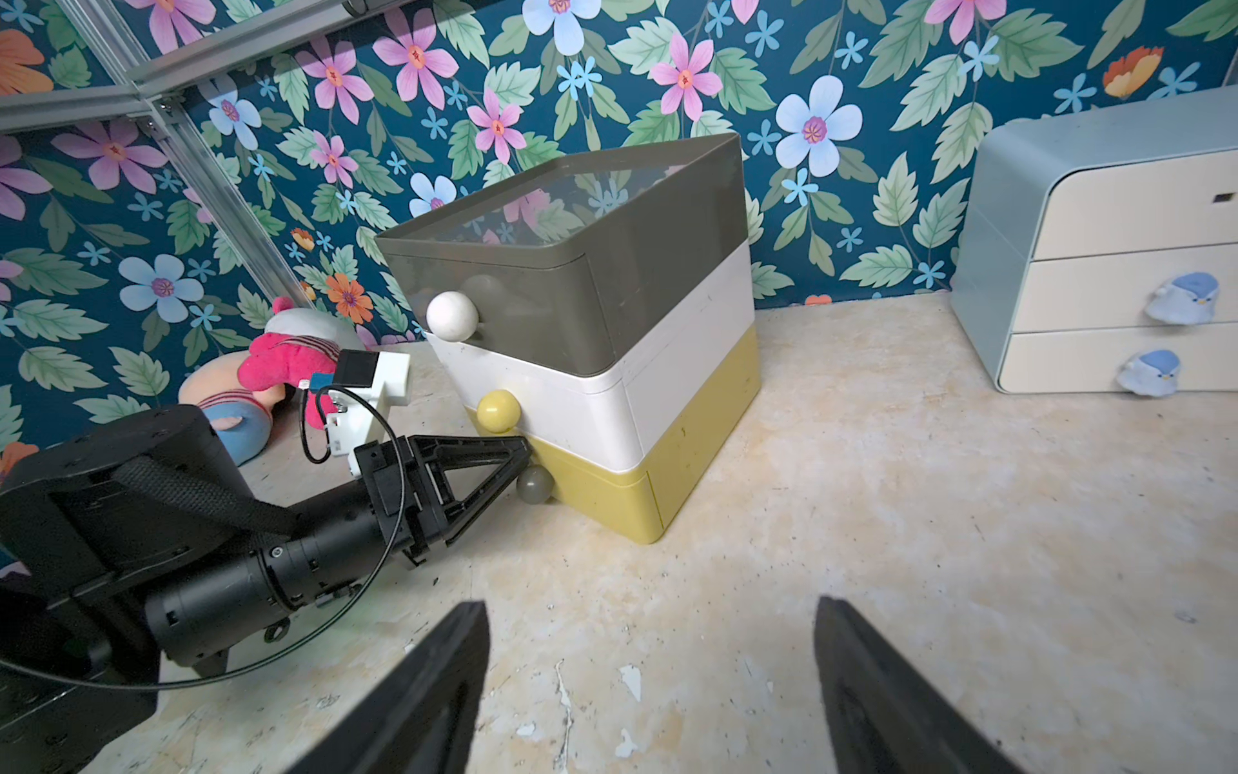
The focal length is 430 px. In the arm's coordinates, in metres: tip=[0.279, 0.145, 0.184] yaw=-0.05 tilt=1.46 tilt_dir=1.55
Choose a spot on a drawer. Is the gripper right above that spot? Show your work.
Drawer: pixel (589, 295)
Going straight down, the gripper lands: below the image
Gap right in the image: about -0.023 m
Gap up in the image: about 0.149 m
Image right, in the arm's axes = (cos(yaw), sin(yaw)) = (cos(-0.05), sin(-0.05)) = (0.999, -0.050)
Image up, in the arm's axes = (-sin(yaw), cos(yaw)) = (0.050, 0.999)
Move = gap right * image right + gap up * image up = -0.023 * (0.999, -0.050) + 0.149 * (0.050, 0.999) = (-0.016, 0.150) m
Goal = tip + move = (0.279, 0.145) + (-0.016, 0.150) = (0.263, 0.295) m
Length of the move = sqrt((-0.016)^2 + 0.150^2) = 0.151 m
Lined up (within 0.02 m)? 0.151 >= 0.02, so no
